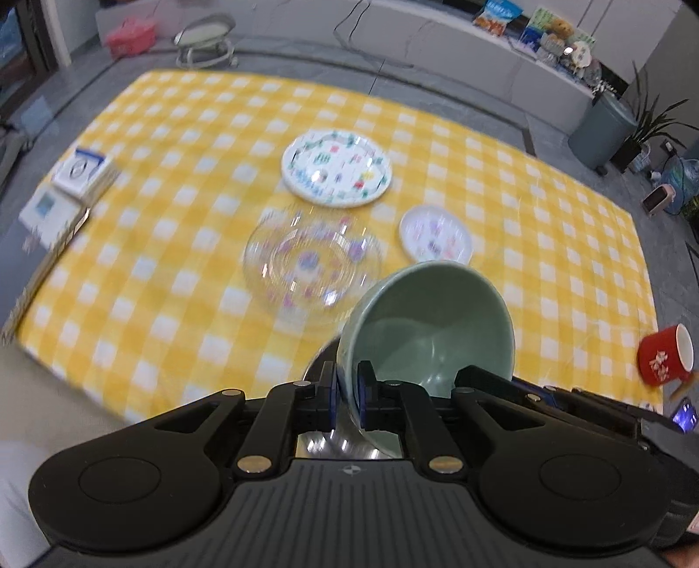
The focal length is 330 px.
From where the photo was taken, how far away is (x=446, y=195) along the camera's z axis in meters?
0.430

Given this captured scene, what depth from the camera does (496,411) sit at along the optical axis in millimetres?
84

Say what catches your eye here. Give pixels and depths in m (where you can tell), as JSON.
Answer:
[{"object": "clear glass dish", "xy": [313, 270]}, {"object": "green bowl", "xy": [428, 323], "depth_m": 0.181}, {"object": "small white patterned plate", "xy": [436, 235], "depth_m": 0.393}, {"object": "red mug", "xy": [662, 356]}, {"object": "yellow-and-white checked tablecloth", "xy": [546, 209], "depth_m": 0.462}]

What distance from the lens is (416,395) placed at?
9.6 cm

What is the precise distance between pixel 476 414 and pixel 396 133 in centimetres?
48.6

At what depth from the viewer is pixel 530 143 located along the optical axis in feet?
4.043

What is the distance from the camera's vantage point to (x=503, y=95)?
4.383 feet

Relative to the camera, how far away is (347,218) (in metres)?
0.380

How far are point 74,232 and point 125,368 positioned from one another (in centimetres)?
21.4

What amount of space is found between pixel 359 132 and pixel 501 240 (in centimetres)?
26.6

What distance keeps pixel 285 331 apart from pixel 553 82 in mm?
1763

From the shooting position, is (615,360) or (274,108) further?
(274,108)

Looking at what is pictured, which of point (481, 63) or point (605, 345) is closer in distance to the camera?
point (605, 345)

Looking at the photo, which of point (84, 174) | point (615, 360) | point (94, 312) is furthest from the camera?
point (615, 360)

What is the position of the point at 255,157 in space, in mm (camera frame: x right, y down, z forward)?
(-129, -187, 409)

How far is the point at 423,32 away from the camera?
1.162 m

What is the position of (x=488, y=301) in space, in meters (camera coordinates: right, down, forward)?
(0.073, 0.005, 0.160)

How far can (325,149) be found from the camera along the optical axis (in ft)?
1.393
